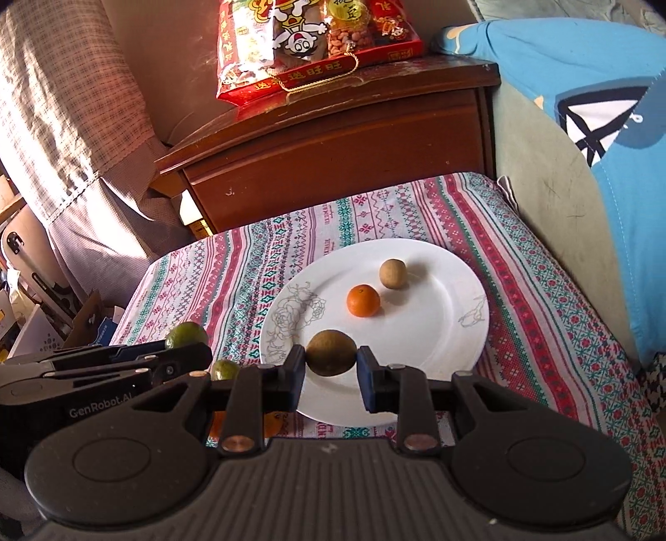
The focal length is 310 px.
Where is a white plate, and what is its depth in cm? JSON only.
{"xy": [437, 333], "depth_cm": 24.0}
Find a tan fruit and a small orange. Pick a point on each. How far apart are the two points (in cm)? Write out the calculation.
Tan fruit: at (392, 274), depth ≈ 27.8 cm
Small orange: at (363, 301), depth ≈ 26.5 cm
Offset in the image plane ≈ 3.7 cm
Depth offset = 27.8 - 26.5 = 1.3 cm
Total distance = √(offset in the image plane² + depth offset²) = √(3.7² + 1.3²) = 3.9 cm
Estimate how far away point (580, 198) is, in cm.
18.9
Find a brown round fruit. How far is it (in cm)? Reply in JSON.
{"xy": [331, 353], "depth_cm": 13.8}
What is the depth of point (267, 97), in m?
0.539
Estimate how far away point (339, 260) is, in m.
0.337
